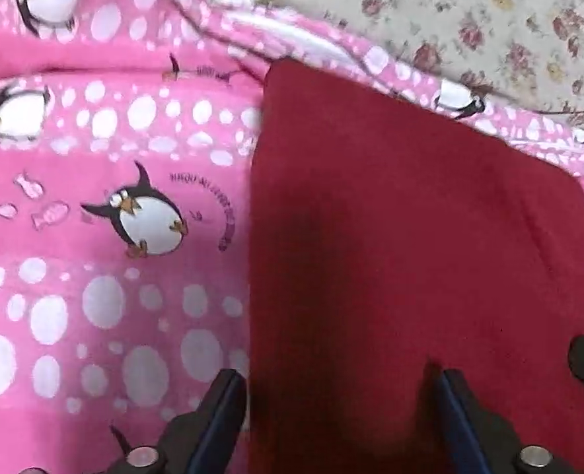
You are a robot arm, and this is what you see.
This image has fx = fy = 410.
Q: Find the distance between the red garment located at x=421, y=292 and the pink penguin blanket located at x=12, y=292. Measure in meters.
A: Around 0.163 meters, point to point.
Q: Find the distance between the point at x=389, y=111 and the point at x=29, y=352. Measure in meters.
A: Around 0.198 meters, point to point.
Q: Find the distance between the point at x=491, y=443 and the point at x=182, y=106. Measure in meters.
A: Around 0.236 meters, point to point.
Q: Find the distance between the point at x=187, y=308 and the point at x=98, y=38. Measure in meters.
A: Around 0.182 meters, point to point.
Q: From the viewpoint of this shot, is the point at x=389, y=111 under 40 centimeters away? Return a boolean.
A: true
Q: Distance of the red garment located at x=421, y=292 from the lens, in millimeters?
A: The red garment located at x=421, y=292 sits about 141 millimeters away.
